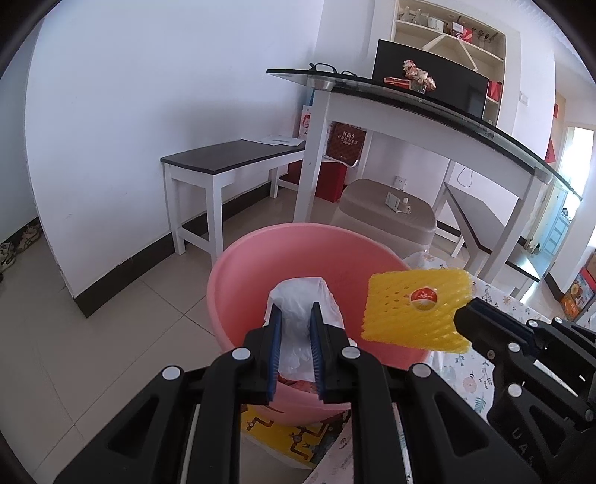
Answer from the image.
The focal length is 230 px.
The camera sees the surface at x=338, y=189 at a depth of 1.645 metres.
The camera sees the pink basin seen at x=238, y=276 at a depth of 0.238 metres.
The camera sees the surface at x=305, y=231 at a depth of 0.290 metres.
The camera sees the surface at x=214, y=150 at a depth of 0.840 metres.
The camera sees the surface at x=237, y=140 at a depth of 1.087 metres.
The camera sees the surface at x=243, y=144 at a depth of 1.009 metres.
